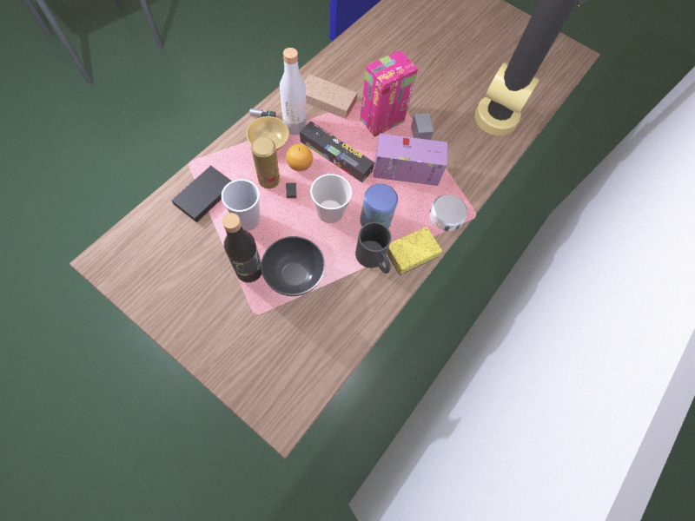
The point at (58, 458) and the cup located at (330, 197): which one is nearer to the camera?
the cup located at (330, 197)

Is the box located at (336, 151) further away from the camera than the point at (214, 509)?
no

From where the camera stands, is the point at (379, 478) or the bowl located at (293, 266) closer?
the bowl located at (293, 266)

